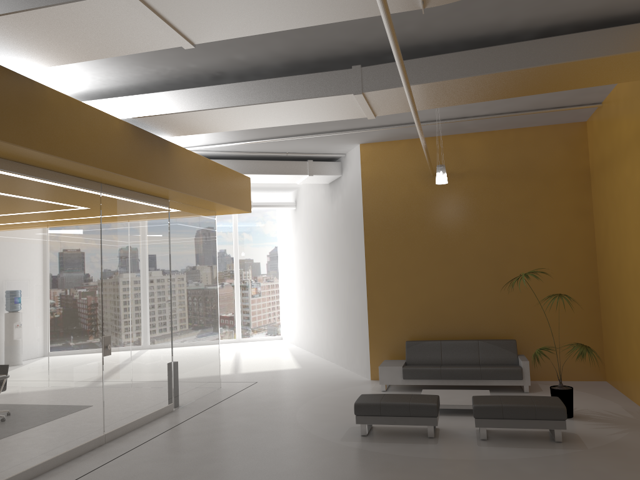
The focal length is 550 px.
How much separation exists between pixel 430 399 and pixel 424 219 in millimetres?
4287

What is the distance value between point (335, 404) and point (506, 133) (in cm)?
567

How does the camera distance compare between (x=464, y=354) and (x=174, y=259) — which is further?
(x=464, y=354)

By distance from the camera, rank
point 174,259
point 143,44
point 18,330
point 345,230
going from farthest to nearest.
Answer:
point 345,230, point 174,259, point 18,330, point 143,44

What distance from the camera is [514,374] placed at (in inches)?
345

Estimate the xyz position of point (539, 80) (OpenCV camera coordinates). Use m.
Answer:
(2.47, -1.79, 6.24)

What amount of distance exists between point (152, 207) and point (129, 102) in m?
1.83

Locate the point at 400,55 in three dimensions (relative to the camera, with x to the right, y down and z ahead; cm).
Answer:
(67, -154, 463)

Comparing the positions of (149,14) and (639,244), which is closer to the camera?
(149,14)

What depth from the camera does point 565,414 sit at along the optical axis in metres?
6.16

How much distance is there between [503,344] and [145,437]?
5.93m

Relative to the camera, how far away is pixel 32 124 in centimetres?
535

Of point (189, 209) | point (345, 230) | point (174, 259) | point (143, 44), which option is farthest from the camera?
point (345, 230)

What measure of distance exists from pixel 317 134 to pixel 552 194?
14.0ft

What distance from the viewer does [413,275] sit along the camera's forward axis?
10.3 m

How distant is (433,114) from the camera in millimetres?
8905

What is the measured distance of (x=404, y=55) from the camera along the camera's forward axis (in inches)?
256

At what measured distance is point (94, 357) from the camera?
6.82 meters

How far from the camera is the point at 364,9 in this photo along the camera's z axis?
450cm

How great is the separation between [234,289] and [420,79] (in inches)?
505

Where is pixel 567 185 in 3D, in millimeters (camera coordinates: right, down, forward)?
(4358, -951, 9747)

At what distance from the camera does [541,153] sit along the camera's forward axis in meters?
9.88

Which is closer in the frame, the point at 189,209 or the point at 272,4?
the point at 272,4
